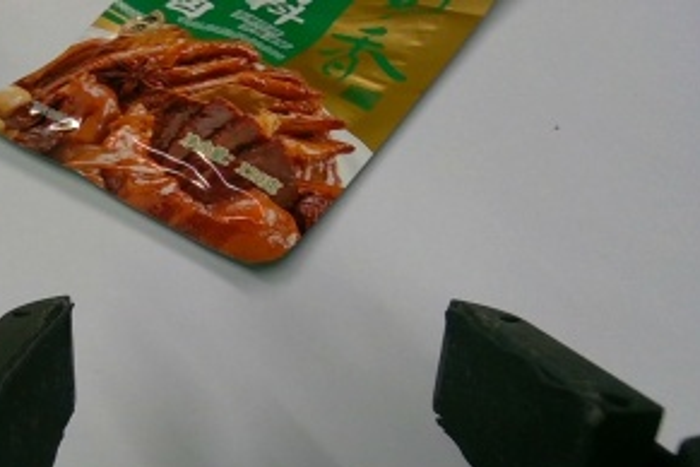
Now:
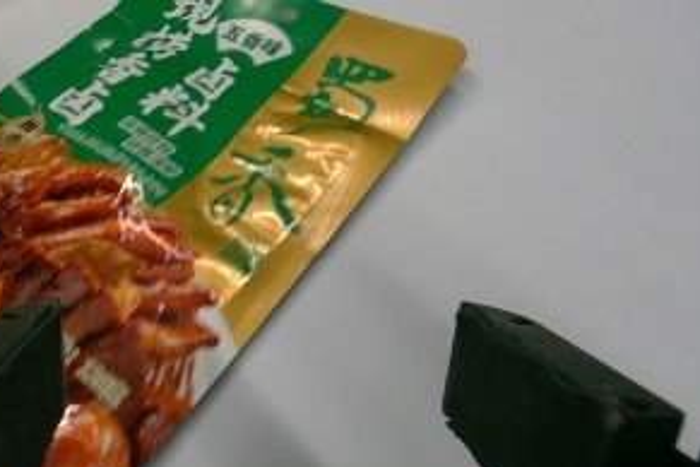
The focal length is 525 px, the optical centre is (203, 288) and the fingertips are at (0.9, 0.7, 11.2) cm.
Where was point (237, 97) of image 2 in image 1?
[328, 0]
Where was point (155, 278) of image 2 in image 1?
[289, 109]
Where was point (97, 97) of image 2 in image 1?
[206, 0]
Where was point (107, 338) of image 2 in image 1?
[256, 147]
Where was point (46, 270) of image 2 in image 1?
[192, 106]
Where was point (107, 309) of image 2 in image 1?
[253, 128]
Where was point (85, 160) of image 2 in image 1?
[207, 38]
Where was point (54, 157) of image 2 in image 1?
[178, 38]
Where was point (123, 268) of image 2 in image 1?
[261, 102]
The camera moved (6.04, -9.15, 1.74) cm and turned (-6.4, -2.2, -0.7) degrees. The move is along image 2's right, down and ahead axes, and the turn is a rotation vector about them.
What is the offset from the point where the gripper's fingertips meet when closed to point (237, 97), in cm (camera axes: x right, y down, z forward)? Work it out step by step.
In image 1: (328, 0)
Lens distortion: small
Corrected for the turn = (328, 0) rotated by (6.4, 2.2, 0.7) degrees = (364, -83)
Shift in y = -83 - 97 = -180 px
Pixels from centre = -83 - 288 = -371 px
Depth = (focal length × move down - pixels from centre × move ahead) / shift = (525 × (-9.15) - (-371) × 1.74) / (-180) = (-4803.75 - (-645.54)) / (-180) = -4158.21 / (-180) = 23.1 cm
Right of the camera = (x - centre x) × depth / focal length = (237 - 203) × 23.1 / 525 = 1.5 cm
Down from the camera = (y - centre y) × depth / focal length = (97 - 288) × 23.1 / 525 = -8.4 cm
From the fingertips = (right, down, depth) - fingertips = (1.5, -8.4, 23.1) - (0.9, 0.7, 11.2) = (0.6, -9.1, 11.9) cm
If I closed now, would that point be between the fingertips? no
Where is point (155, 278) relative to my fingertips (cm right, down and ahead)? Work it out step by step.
In image 1: (289, 109)
Lens distortion: small
Corrected for the turn = (289, 109) rotated by (6.4, 2.2, 0.7) degrees = (317, 40)
Shift in y = 40 - 278 = -238 px
Pixels from centre = 40 - 288 = -248 px
Depth = (focal length × move down - pixels from centre × move ahead) / shift = (525 × (-9.15) - (-248) × 1.74) / (-238) = (-4803.75 - (-431.52)) / (-238) = -4372.23 / (-238) = 18.4 cm
Right of the camera = (x - centre x) × depth / focal length = (155 - 203) × 18.4 / 525 = -1.7 cm
Down from the camera = (y - centre y) × depth / focal length = (278 - 288) × 18.4 / 525 = -0.4 cm
From the fingertips = (right, down, depth) - fingertips = (-1.7, -0.4, 18.4) - (0.9, 0.7, 11.2) = (-2.6, -1.1, 7.2) cm
If I closed now, would that point be between the fingertips? no
